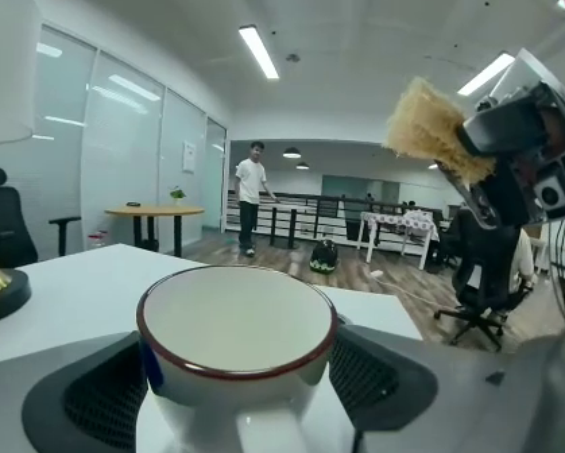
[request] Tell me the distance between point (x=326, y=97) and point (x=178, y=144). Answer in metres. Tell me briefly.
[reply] 3.06 metres
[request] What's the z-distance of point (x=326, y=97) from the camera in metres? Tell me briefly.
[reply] Roughly 3.81 metres.
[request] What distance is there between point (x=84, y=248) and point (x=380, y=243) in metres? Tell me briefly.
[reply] roughly 5.03 metres
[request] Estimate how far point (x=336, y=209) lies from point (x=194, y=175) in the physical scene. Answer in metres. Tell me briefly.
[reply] 3.14 metres
